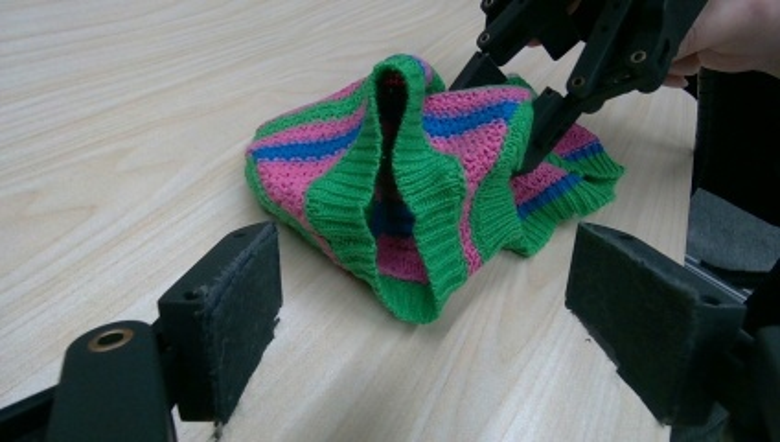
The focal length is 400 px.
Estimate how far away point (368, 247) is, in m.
0.14
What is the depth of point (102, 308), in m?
0.14
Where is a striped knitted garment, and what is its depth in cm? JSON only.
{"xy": [414, 197], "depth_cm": 14.3}
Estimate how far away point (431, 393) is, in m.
0.14
